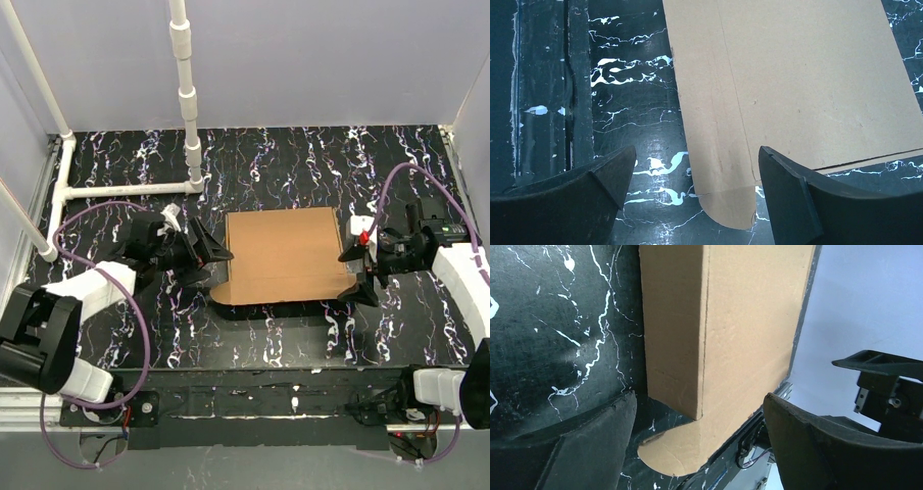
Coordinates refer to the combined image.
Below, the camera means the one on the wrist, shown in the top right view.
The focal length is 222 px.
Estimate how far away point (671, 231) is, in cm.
26.6
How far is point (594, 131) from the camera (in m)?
0.289
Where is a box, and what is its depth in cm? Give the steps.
Pixel: (807, 76)
Endpoints: (682, 118), (908, 78)
Size in pixels = √((908 − 682)² + (118 − 78)²) = 230 px
Physical size ≈ 24.0 cm
Distance = focal length × physical size / size in pixels = 222 × 24.0 / 230 = 23.2 cm
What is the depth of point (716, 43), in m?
0.238
